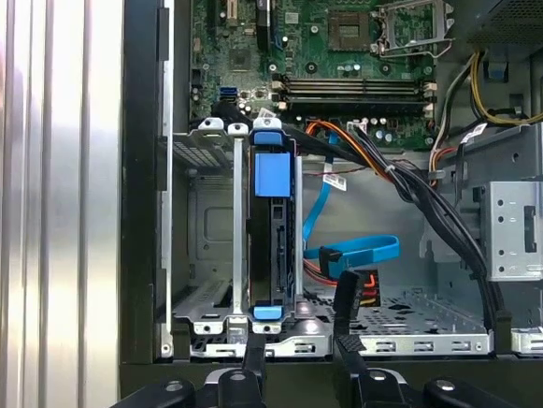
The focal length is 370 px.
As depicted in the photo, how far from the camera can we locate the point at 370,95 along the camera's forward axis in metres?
0.366

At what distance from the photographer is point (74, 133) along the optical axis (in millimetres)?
387

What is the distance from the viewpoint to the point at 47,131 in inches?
15.23

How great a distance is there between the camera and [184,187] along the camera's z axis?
0.366 m

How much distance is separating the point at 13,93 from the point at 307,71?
30.7 cm

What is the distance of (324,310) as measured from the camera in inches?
12.78

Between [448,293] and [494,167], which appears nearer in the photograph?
[494,167]

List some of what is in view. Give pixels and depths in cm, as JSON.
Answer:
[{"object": "disk", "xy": [271, 233], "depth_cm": 22.9}, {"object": "grey metal drive cage", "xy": [205, 261], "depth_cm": 37.6}]

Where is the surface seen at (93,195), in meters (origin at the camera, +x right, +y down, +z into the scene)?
(-0.183, -0.009, 0.383)

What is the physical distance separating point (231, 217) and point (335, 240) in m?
0.110

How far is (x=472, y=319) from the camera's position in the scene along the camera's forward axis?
0.867ft

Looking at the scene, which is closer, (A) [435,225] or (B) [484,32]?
(A) [435,225]

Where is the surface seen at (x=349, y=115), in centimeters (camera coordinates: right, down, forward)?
(7.6, -8.7, 36.4)

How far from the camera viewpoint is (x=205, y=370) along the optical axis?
20.5cm

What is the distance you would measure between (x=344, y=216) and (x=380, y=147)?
79mm

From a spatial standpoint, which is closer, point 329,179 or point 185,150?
point 185,150

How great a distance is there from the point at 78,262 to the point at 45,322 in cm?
6.9

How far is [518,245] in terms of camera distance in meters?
0.220
